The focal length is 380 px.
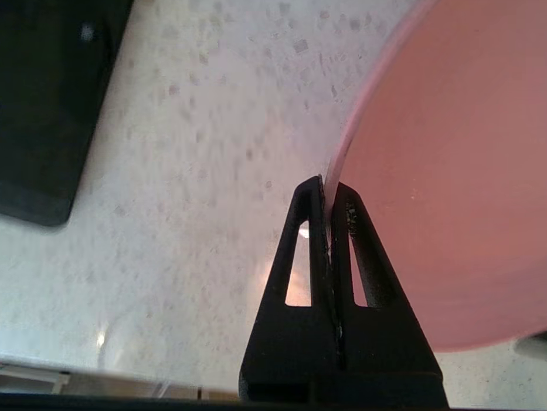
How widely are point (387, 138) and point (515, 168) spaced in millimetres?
70

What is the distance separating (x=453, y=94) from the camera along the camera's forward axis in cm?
14.8

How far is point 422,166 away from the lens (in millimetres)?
166

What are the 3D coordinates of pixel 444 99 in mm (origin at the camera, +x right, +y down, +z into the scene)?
(68, -42, 148)

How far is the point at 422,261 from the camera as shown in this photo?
0.191m

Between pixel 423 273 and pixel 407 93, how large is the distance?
97 mm

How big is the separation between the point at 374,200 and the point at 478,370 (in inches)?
8.21

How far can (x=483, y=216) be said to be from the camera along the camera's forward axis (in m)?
0.187

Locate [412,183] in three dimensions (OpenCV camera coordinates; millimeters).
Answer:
(62, -10, 168)

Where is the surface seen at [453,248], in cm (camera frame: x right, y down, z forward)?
(9.4, 2.2, 19.5)

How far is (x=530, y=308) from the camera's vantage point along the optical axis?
0.207m

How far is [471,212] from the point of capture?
0.607 feet

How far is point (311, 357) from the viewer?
0.073m

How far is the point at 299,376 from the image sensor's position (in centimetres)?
7.0

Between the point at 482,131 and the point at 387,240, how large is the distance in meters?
0.062

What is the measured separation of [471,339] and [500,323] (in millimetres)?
20

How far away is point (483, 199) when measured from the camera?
0.180 m
